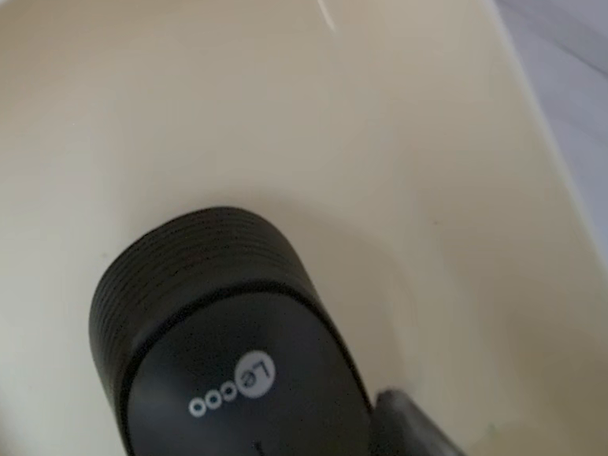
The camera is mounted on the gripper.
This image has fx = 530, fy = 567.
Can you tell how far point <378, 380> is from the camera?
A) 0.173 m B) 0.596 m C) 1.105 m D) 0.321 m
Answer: A)
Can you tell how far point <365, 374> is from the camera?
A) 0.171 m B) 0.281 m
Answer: A)
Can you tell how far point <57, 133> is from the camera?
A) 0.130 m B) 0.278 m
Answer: A)
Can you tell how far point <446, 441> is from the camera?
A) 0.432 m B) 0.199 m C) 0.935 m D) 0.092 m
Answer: D)
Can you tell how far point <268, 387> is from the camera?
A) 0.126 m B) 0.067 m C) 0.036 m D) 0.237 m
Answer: A)
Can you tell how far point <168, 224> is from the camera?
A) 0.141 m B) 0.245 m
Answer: A)
